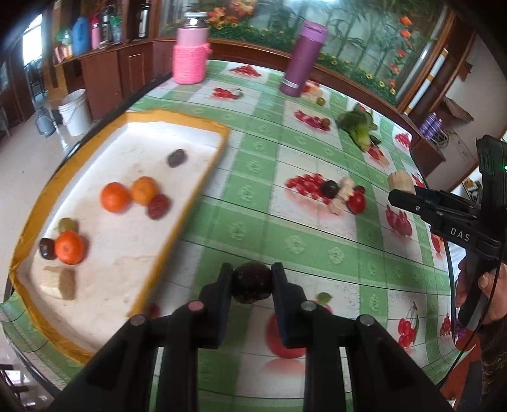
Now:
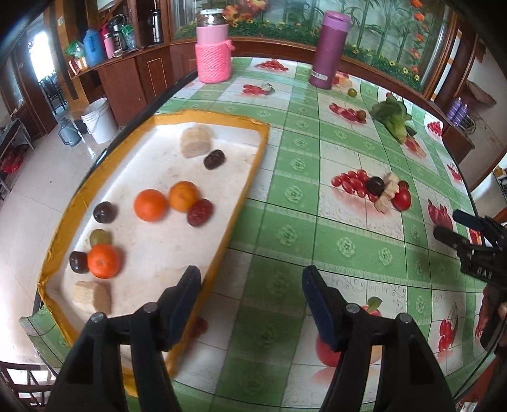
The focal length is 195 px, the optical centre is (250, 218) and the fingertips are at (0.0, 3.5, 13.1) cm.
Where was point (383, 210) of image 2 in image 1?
[337, 212]
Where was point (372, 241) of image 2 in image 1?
[323, 240]
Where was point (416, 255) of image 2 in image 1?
[370, 256]
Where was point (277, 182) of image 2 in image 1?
[232, 182]
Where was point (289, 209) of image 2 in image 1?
[241, 207]
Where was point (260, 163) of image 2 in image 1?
[218, 164]
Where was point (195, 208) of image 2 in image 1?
[153, 202]
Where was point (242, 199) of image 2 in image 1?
[197, 196]
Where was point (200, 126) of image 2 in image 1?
[167, 125]
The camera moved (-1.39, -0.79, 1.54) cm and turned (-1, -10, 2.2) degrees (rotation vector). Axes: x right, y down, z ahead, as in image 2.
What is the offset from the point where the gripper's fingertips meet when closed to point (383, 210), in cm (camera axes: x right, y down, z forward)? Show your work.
In image 1: (337, 212)
Lens distortion: too large to triangulate
Depth ≈ 21.0 cm
Right of the camera ≈ 17.3 cm
Down from the camera ≈ -1.0 cm
From the fingertips = (right, down, depth) − fingertips = (17.3, -1.0, 21.0) − (0.0, 3.5, 13.1) = (17.3, -4.5, 7.9) cm
Between the fingers? no
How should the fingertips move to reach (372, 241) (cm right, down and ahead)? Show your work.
In image 1: (323, 240)
Lens distortion: too large to triangulate
Depth ≈ 19.7 cm
Right of the camera ≈ 14.4 cm
Down from the camera ≈ 2.8 cm
From the fingertips = (right, down, depth) − fingertips = (14.4, 2.8, 19.7) − (0.0, 3.5, 13.1) = (14.4, -0.7, 6.6) cm
Between the fingers? no
